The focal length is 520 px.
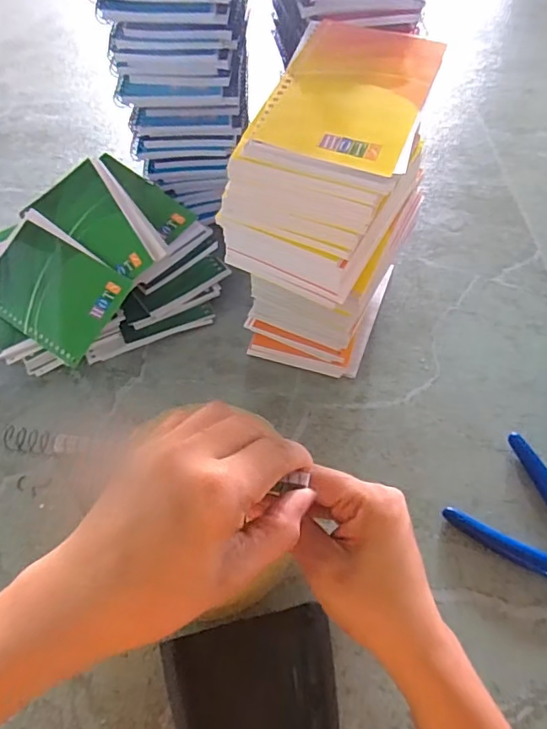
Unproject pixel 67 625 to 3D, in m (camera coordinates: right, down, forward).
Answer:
(-0.076, 0.096, 0.189)

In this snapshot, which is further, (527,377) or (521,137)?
(521,137)

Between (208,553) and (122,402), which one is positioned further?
(122,402)

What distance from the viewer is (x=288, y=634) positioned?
310mm

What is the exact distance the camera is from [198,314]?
0.453 meters

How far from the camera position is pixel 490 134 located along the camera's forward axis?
0.611 metres

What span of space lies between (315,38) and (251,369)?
9.37 inches

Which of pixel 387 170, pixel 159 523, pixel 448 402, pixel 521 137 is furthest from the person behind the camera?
pixel 521 137

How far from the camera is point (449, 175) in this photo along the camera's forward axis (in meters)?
0.561

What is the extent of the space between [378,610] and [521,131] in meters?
0.601

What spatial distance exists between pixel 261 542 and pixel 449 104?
606 millimetres

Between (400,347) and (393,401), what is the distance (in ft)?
0.179

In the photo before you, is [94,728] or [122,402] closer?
[94,728]

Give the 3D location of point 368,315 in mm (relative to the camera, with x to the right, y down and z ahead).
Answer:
(83, -43, 453)

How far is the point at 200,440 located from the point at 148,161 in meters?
0.361

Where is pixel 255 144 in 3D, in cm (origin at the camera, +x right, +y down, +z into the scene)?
(-0.9, -11.4, 26.8)

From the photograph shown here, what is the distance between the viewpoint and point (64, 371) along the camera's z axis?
0.435 m

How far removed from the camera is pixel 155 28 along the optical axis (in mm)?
395

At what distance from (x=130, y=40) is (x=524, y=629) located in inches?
19.80

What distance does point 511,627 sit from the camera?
328mm

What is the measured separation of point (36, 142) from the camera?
1.988 feet

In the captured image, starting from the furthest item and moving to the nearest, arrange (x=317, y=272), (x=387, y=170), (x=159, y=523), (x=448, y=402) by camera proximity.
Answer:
1. (x=448, y=402)
2. (x=317, y=272)
3. (x=387, y=170)
4. (x=159, y=523)

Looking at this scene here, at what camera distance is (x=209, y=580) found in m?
0.198
